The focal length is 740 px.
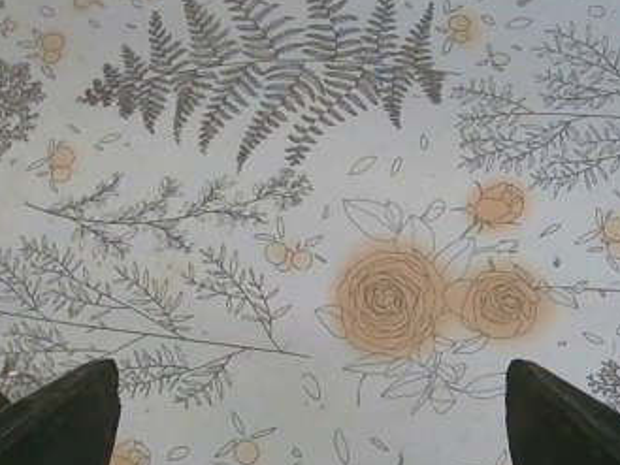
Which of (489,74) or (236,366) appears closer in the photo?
(236,366)

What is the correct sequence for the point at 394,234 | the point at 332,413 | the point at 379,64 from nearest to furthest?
the point at 332,413
the point at 394,234
the point at 379,64

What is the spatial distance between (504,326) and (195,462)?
124 mm

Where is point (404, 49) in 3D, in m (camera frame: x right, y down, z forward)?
(0.040, -0.076, 0.317)

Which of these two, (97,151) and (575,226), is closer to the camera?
(575,226)

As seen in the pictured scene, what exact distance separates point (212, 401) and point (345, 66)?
149mm

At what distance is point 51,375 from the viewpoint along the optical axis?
0.29 m

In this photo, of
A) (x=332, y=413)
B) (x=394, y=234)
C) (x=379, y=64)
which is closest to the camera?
(x=332, y=413)

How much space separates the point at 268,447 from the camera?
0.27m

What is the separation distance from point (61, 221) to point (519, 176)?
7.35 inches

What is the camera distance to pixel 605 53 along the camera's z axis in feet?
0.99

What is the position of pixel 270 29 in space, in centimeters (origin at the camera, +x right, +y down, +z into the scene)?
(-1.7, -8.8, 32.9)

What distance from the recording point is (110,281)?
0.973 ft

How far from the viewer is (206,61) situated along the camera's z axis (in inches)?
12.90

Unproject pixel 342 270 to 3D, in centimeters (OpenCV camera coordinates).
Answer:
(1.2, 1.5, 28.5)

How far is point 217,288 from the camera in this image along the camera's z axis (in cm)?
28.9

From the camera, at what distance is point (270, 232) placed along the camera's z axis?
295mm

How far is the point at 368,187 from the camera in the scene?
0.30 m

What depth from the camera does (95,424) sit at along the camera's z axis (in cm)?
13.1

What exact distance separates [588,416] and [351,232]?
186 mm

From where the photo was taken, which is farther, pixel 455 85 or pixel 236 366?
pixel 455 85

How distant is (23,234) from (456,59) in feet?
0.64

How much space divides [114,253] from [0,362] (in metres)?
0.06
